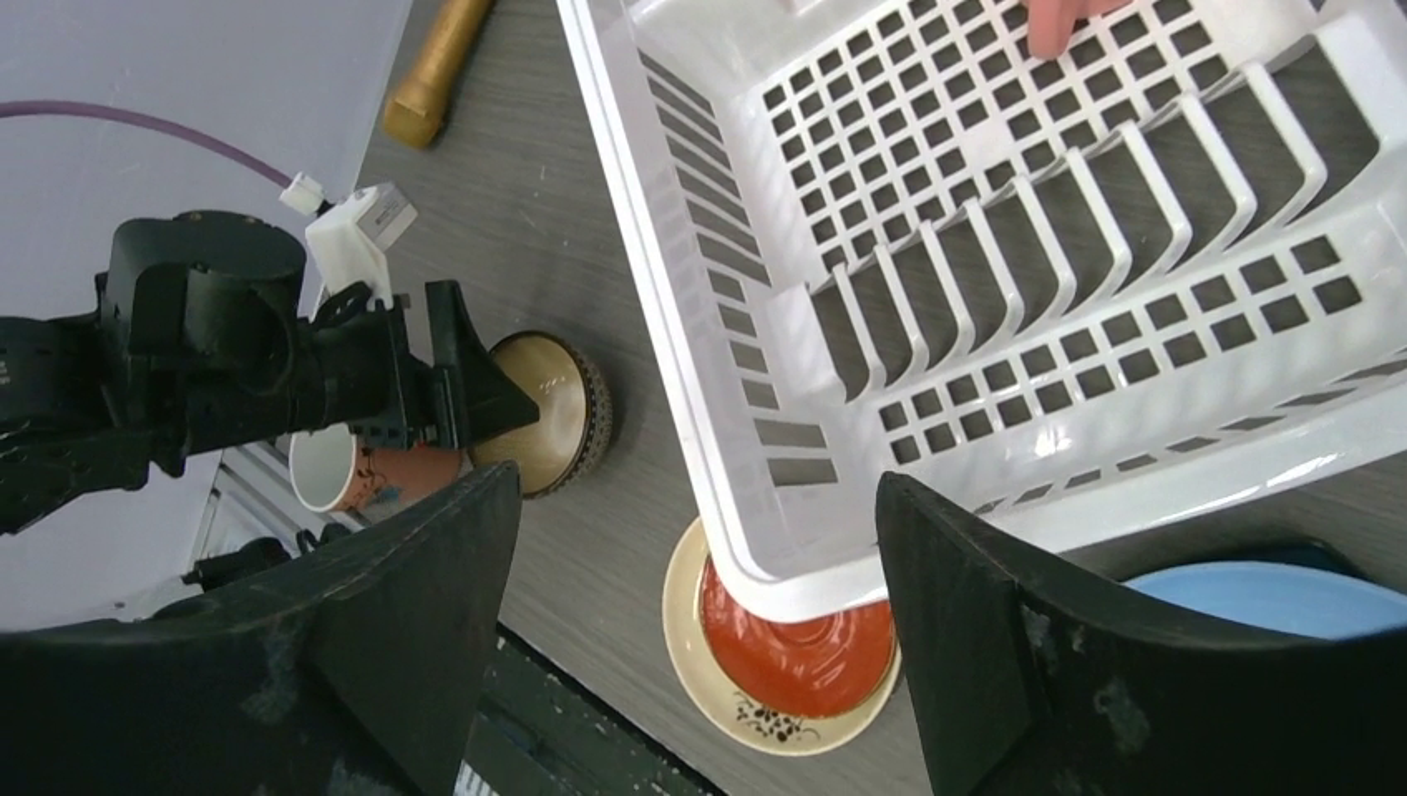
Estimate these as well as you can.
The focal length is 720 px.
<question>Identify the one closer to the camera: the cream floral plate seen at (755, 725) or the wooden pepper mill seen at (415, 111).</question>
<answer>the cream floral plate</answer>
